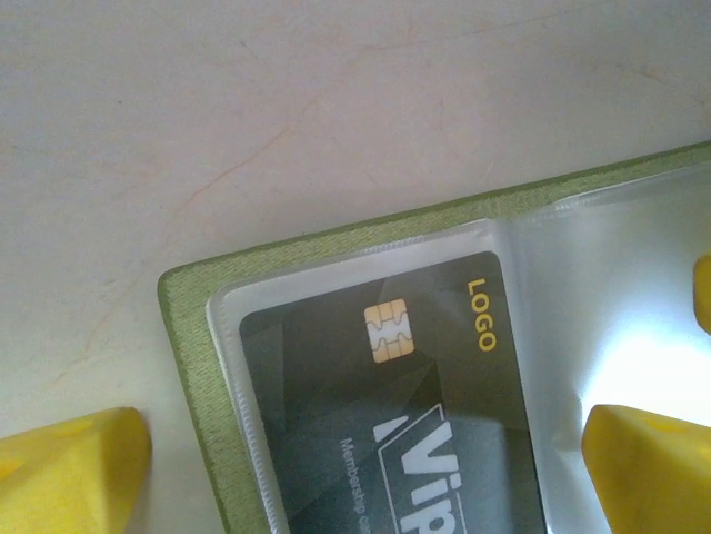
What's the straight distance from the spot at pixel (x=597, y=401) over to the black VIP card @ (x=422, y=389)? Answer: 2.2 inches.
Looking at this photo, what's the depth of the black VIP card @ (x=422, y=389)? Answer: 3.4 inches.
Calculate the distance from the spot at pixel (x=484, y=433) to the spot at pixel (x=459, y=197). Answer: 2.1 inches.
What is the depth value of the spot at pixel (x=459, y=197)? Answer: 4.2 inches.
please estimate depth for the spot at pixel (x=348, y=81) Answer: 3.9 inches.
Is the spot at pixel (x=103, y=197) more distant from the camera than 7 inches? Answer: No.
